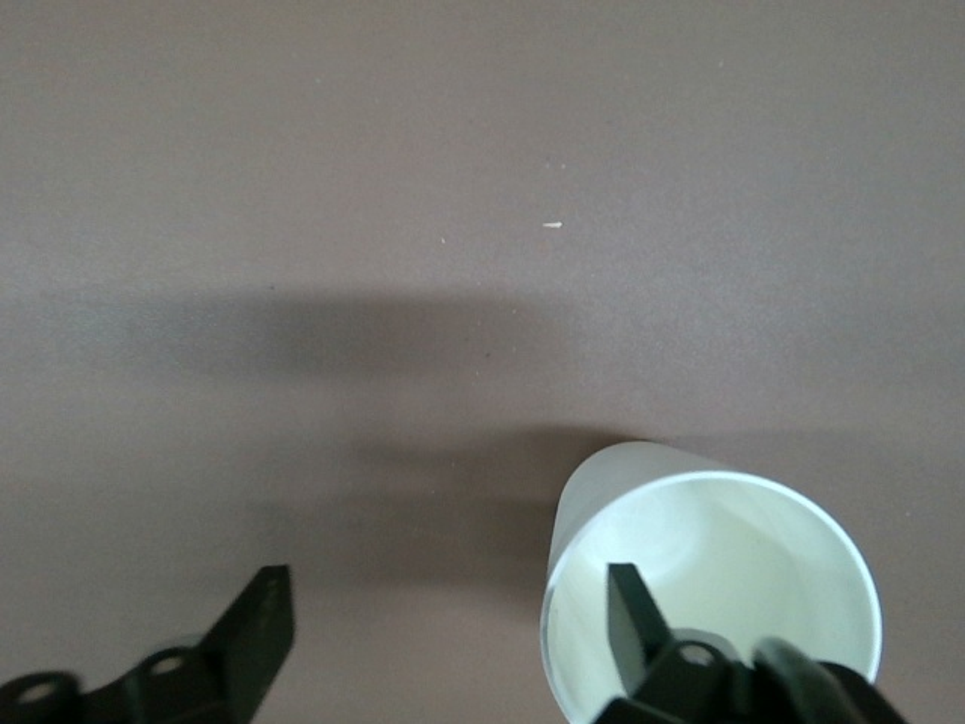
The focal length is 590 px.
To be level with the cup, the gripper must still advance 0.021 metres.
To line the gripper up with the cup, it needs to move 0.093 metres to the right.
